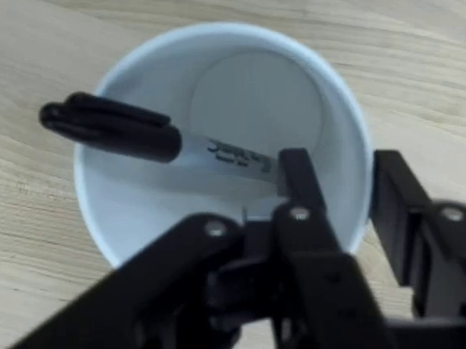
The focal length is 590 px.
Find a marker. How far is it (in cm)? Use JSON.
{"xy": [121, 129], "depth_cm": 16.6}
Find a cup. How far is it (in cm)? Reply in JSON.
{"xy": [246, 89], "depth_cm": 26.8}
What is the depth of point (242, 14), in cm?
27.2
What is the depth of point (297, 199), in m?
0.139
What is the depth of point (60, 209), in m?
0.284
